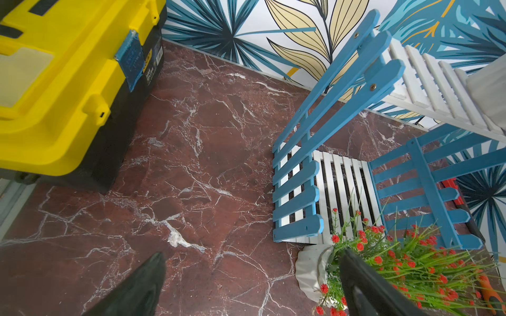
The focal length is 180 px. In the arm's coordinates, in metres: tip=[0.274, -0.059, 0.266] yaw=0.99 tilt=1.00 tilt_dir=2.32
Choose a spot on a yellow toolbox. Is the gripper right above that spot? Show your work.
Yellow toolbox: pixel (64, 40)
Spot straight below the gripper: (202, 257)
Gap right in the picture ≈ -0.194 m
Gap up in the picture ≈ 0.201 m
Picture right, in the arm's axes = (cos(yaw), sin(yaw)) = (cos(0.99), sin(0.99)) = (0.549, 0.836)
Picture up, in the arm's axes = (-sin(yaw), cos(yaw)) = (-0.836, 0.549)
Move = gap right * picture right + gap up * picture up = -0.194 * (0.549, 0.836) + 0.201 * (-0.836, 0.549) = (-0.275, -0.052) m
New position = tip + move = (0.274, -0.059) + (-0.275, -0.052) = (-0.001, -0.111) m
Distance to move = sqrt((-0.275)^2 + (-0.052)^2) = 0.280 m
Lined up (within 0.02 m)? 0.280 >= 0.02, so no
